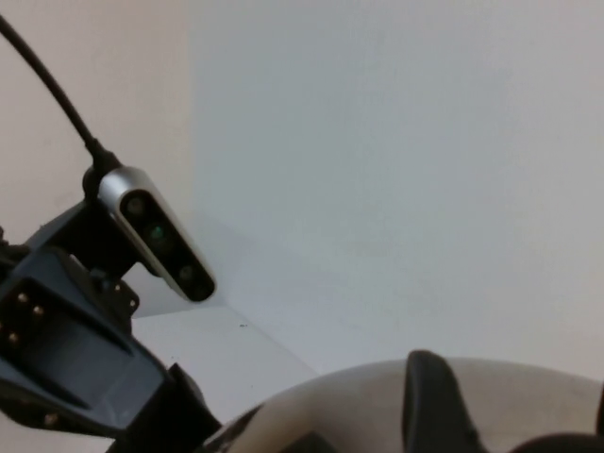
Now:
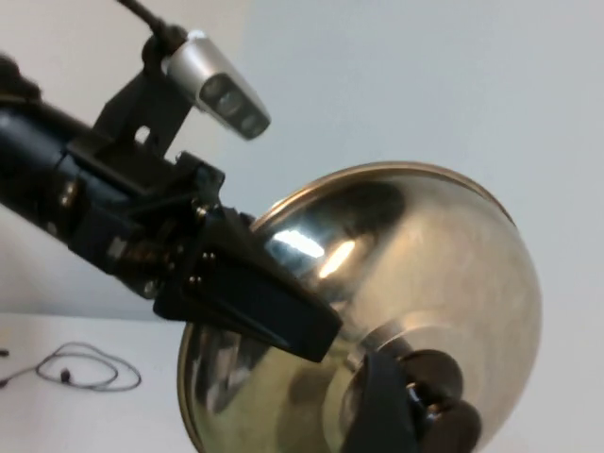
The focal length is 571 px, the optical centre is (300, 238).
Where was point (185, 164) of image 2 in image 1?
moved
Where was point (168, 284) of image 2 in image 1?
moved
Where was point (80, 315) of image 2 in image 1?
hidden
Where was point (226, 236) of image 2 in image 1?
moved
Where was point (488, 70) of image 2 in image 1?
out of view
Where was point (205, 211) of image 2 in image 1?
moved
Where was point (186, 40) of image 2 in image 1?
moved
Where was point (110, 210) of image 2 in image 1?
moved
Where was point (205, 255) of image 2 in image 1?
moved
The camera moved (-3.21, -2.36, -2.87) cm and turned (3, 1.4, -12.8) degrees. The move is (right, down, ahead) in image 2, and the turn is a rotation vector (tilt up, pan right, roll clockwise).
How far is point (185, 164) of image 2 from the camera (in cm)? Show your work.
Same point in image 1: it moved, so can't triangulate
Depth ≈ 24.7 cm
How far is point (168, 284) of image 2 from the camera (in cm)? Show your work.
Same point in image 1: it moved, so can't triangulate
Depth ≈ 22.6 cm
